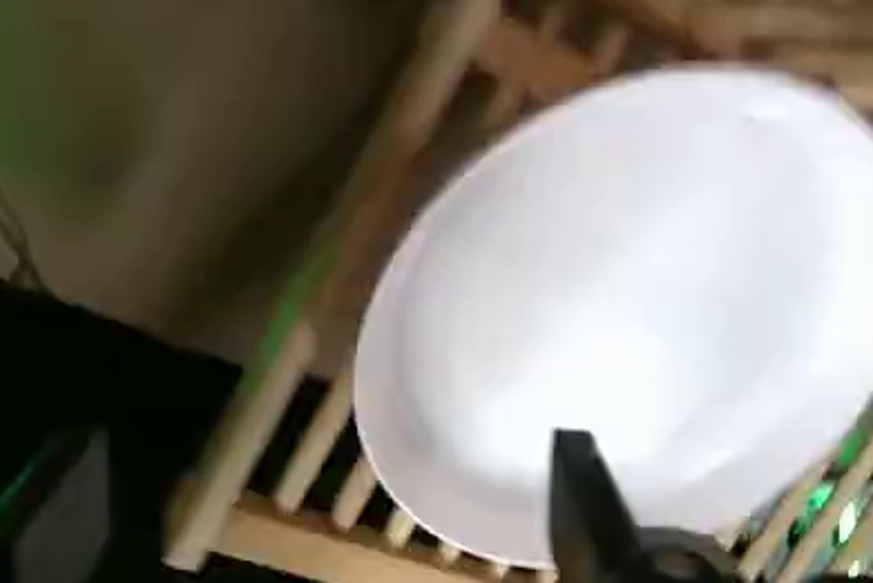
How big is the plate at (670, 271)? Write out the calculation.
Physical size: about 18.5 cm
Edges: (406, 510), (869, 124)
Apparent size = sqrt((869 - 406)^2 + (510 - 124)^2) = 603 px
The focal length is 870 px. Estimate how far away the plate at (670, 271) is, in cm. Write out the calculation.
Distance from the camera = focal length * physical size / apparent size = 870 * 18.5 / 603 = 26.7 cm
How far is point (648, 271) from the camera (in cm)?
29.5
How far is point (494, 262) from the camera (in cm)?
27.3
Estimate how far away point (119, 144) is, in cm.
56.9
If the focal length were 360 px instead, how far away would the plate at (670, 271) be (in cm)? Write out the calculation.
Distance from the camera = focal length * physical size / apparent size = 360 * 18.5 / 603 = 11.0 cm
